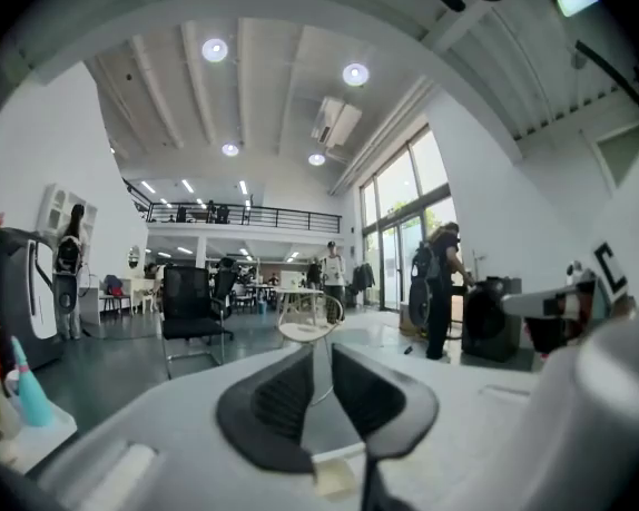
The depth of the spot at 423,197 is 324.6 centimetres.
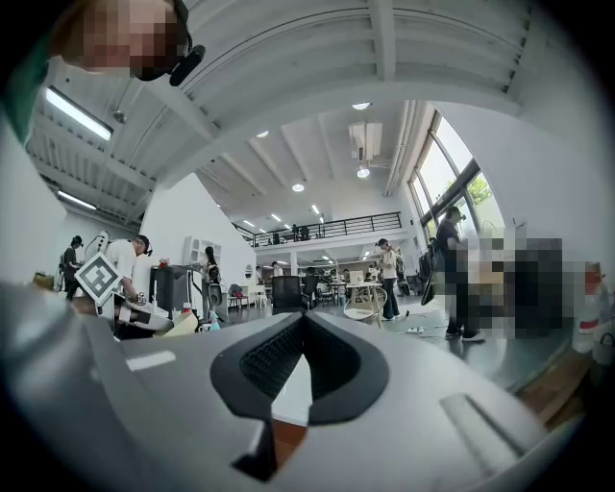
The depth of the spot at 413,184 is 463.0 centimetres.
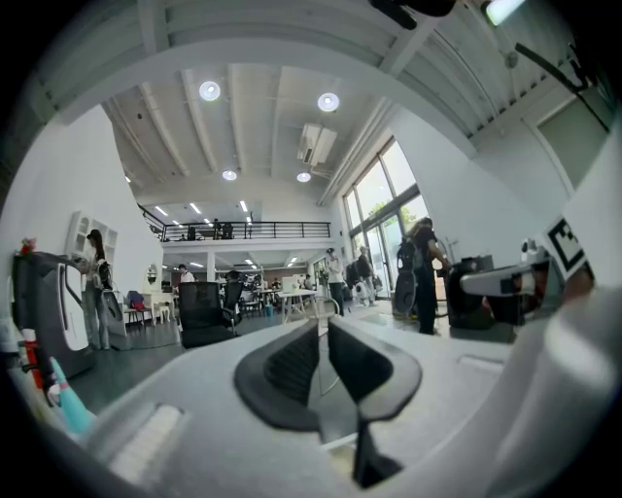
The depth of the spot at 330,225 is 658.6 centimetres.
